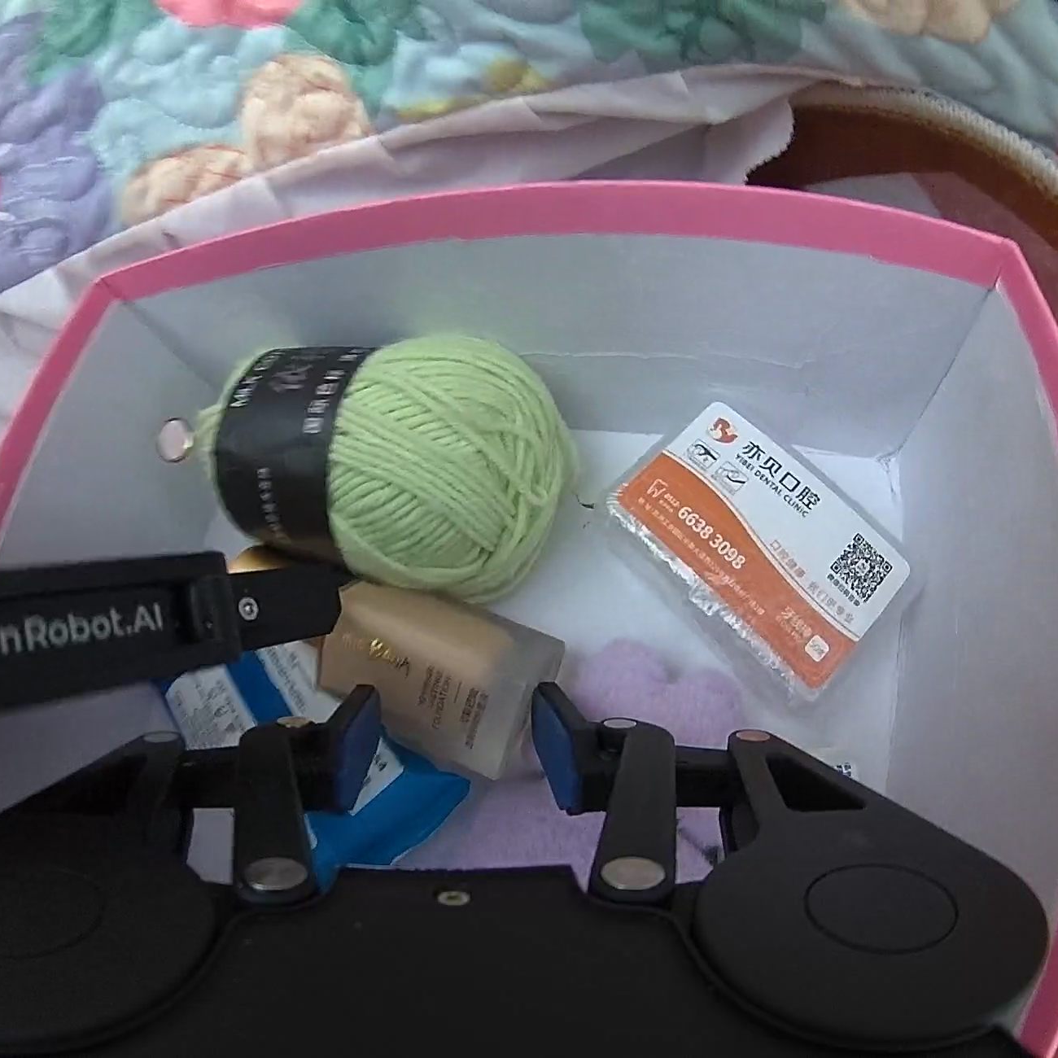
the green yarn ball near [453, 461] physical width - 7 centimeters
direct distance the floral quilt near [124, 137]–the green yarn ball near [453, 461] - 18 centimeters
